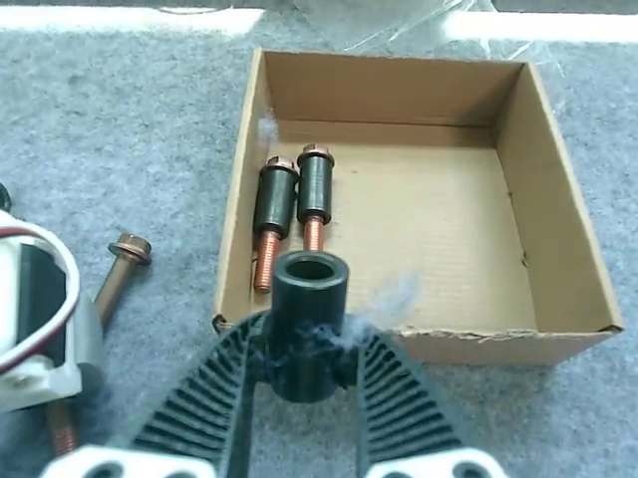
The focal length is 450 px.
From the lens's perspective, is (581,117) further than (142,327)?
Yes

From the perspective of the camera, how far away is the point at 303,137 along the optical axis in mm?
272

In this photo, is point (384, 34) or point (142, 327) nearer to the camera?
point (142, 327)

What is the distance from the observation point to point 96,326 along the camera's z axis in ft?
0.593

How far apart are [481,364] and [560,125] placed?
0.176 metres

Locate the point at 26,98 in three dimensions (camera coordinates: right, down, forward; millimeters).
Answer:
(-188, -88, 278)

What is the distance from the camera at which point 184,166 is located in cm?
25.7

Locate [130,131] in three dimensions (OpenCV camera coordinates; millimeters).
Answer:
(-119, -64, 269)

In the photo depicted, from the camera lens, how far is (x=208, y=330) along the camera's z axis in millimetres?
209

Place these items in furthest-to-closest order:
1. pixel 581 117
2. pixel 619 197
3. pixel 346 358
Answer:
pixel 581 117 → pixel 619 197 → pixel 346 358

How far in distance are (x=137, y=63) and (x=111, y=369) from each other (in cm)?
20.5

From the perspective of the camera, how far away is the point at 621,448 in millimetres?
194

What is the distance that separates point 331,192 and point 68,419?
15.5 cm

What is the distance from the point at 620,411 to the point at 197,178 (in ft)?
0.785

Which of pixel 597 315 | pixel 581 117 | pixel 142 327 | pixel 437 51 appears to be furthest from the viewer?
pixel 437 51

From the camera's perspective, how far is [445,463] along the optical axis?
0.245ft

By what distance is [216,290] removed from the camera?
0.162 metres

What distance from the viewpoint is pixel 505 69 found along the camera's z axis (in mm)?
247

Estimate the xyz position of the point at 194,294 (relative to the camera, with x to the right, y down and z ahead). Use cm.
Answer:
(-6.6, 2.6, 21.8)

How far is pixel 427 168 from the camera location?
0.265 m

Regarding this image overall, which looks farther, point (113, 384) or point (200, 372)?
point (113, 384)

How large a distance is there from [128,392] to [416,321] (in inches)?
5.22

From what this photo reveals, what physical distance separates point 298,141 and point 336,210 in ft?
0.178
